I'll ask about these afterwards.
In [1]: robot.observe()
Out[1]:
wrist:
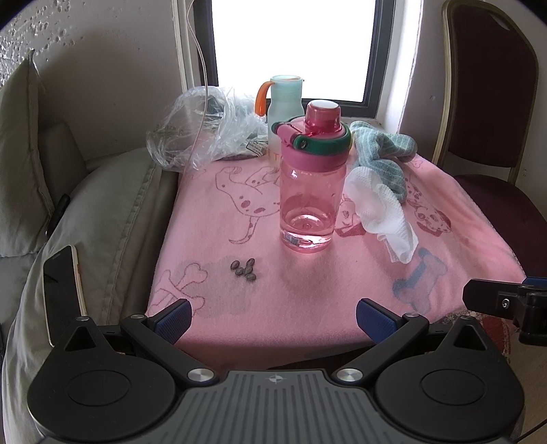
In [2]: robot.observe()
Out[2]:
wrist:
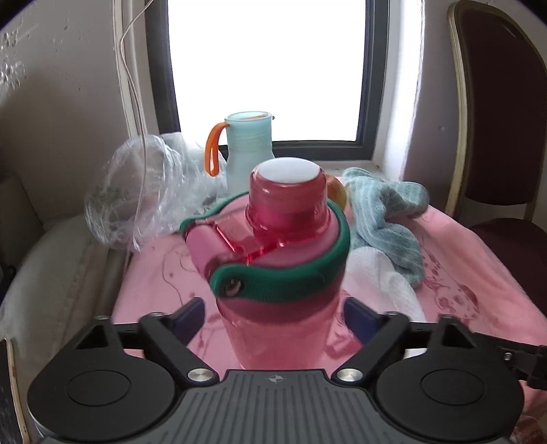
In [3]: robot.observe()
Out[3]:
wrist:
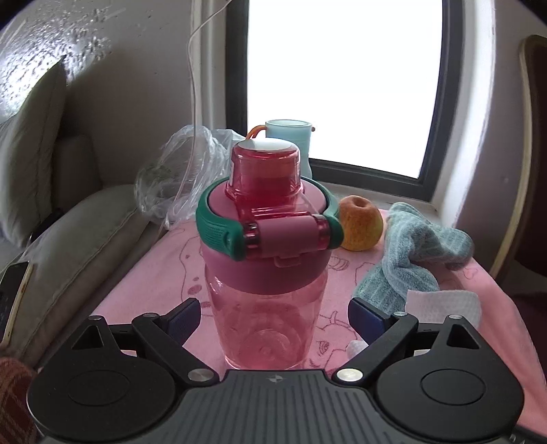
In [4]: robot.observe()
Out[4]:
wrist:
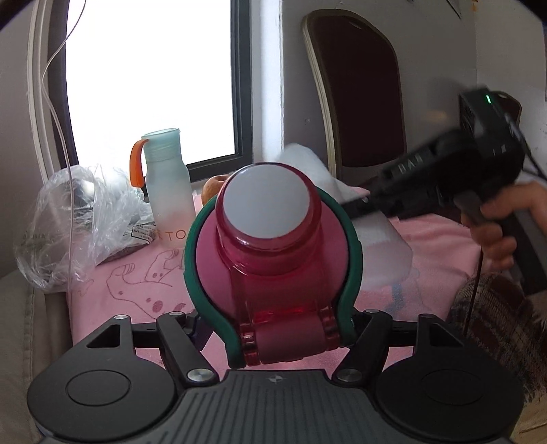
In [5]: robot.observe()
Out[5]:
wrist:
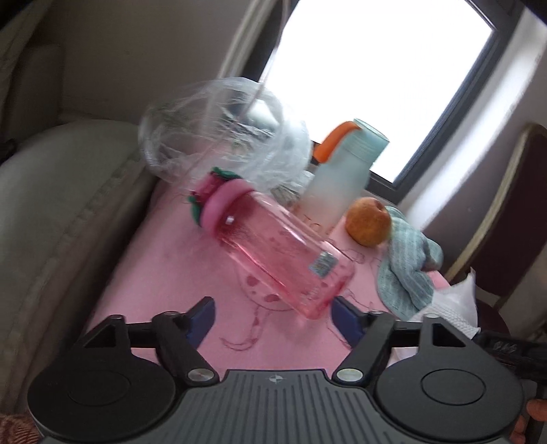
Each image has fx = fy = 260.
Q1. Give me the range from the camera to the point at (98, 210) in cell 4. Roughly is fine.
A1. 0.27 m

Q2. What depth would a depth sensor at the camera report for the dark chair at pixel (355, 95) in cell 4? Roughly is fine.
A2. 0.52 m

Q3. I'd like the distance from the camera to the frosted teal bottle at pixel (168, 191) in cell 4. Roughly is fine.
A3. 0.31 m

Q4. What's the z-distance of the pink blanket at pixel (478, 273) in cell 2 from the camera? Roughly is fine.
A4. 0.29 m

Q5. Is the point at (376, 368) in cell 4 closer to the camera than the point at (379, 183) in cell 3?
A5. yes

